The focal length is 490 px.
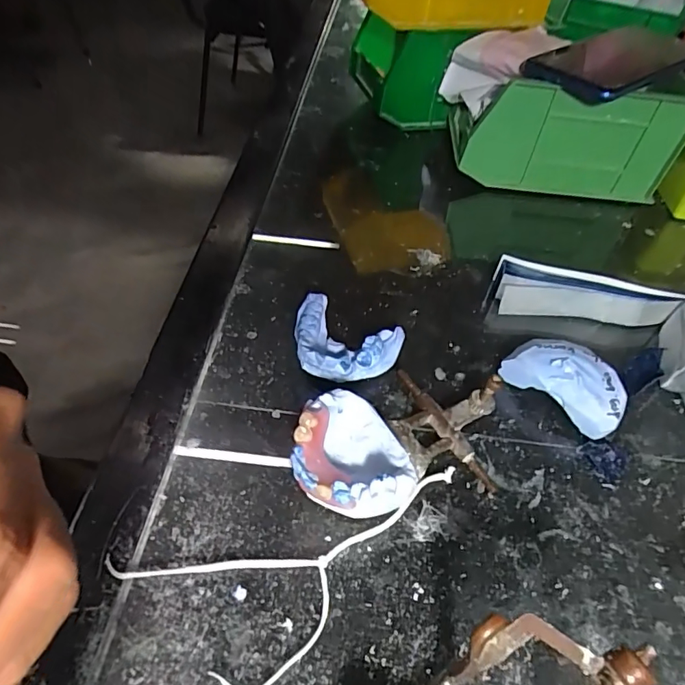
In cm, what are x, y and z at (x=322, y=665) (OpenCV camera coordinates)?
(-0.7, 12.4, 18.7)

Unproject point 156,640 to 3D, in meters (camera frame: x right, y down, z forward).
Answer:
(-0.073, 0.116, 0.191)

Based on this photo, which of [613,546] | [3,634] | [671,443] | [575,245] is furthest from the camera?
[575,245]

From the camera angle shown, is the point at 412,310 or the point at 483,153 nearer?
the point at 412,310

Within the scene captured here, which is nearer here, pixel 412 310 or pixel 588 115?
pixel 412 310

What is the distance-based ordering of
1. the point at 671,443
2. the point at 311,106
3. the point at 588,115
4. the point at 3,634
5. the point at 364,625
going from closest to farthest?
the point at 3,634 < the point at 364,625 < the point at 671,443 < the point at 588,115 < the point at 311,106

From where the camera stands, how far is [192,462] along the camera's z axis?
0.241m

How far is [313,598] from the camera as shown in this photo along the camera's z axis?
20.2cm

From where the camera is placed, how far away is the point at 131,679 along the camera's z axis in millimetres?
180

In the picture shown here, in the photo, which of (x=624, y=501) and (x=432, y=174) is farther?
(x=432, y=174)

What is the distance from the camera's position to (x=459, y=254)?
0.493 meters

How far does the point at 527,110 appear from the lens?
36.3cm

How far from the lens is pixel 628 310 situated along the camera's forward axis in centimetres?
30.8

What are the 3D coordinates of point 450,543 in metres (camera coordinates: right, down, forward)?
(0.049, 0.091, 0.221)

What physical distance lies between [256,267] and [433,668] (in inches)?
9.76

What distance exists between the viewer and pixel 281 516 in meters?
0.225

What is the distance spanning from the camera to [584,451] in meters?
0.254

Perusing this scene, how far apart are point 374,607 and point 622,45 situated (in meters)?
0.547

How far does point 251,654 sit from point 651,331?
30.0 cm

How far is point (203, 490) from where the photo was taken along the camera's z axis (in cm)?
23.2

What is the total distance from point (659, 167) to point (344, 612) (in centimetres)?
40.1

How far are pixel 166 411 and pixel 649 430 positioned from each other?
0.263 meters
